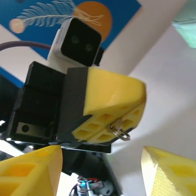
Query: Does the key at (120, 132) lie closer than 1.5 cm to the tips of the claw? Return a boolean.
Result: False
